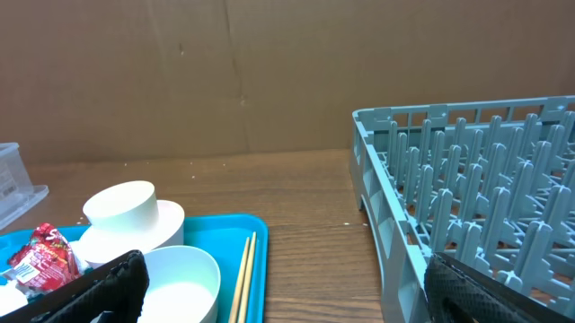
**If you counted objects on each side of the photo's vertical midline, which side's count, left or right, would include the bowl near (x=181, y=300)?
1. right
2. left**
2

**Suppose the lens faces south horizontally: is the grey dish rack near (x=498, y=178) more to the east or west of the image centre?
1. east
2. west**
2

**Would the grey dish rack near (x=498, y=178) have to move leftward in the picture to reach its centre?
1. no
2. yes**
2

